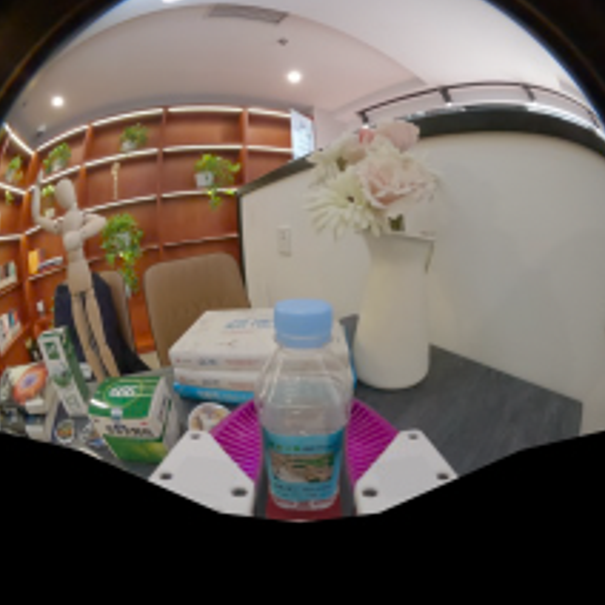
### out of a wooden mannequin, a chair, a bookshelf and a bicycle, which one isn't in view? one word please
bicycle

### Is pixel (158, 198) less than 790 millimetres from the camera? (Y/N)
N

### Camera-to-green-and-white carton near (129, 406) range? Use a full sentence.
The distance between the lens and the green-and-white carton near (129, 406) is 180 millimetres.

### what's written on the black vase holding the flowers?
the vase is white, with no visible writing

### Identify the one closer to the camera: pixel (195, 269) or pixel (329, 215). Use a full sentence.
Pixel (195, 269) and pixel (329, 215) differ in depth, and the closer of them is pixel (329, 215).

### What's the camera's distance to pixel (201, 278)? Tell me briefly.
The range from the camera to pixel (201, 278) is 873 millimetres.

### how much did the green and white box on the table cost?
can't tell from the photo

